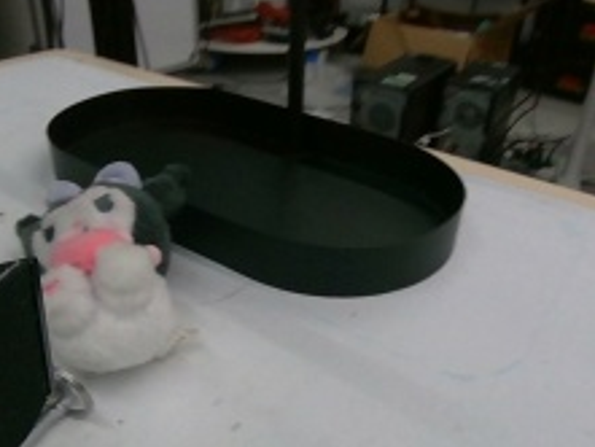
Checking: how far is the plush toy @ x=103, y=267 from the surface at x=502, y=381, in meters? Looks like 0.169 meters.
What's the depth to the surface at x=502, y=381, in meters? Close to 0.248 meters.
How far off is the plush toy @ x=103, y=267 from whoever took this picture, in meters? I'd estimate 0.212 meters.
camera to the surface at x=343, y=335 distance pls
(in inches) I'd say 10.6 inches.
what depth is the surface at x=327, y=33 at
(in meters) That's 3.149 meters.
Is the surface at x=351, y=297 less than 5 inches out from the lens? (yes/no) no
